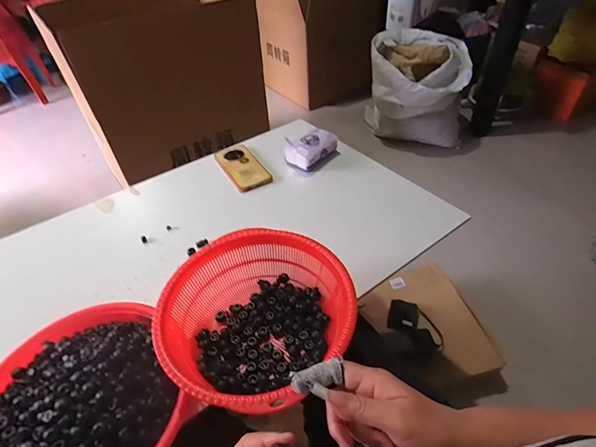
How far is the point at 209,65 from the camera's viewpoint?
1.254 meters

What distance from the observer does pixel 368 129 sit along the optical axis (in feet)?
6.192

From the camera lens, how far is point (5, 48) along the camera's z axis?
6.891 ft

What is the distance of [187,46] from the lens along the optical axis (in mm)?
1201

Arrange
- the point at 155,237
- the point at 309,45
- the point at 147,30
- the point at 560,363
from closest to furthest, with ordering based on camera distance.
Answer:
the point at 155,237
the point at 147,30
the point at 560,363
the point at 309,45

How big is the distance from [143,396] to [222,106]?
112.5 centimetres

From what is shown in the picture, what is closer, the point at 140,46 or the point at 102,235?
the point at 102,235

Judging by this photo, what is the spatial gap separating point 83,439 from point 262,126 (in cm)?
120.9

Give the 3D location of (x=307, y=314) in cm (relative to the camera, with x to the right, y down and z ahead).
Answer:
(1.2, 12.4, 48.2)

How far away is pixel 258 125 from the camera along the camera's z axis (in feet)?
4.586

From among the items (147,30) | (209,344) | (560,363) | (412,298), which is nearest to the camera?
(209,344)

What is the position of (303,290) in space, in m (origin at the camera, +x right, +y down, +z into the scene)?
(0.008, 0.098, 0.516)

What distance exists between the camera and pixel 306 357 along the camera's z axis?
0.444 metres

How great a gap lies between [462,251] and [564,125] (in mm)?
702

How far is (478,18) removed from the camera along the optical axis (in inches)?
77.36

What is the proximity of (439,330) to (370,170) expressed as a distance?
48.9 cm

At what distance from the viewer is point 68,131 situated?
2366mm

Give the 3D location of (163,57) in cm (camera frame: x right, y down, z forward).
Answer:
(-45.1, -55.7, 119.1)

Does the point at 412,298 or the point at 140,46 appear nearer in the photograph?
the point at 412,298

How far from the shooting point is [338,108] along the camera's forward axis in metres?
1.968

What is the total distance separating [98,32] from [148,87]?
19.8cm

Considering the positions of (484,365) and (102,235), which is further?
(484,365)

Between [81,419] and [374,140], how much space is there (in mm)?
1737
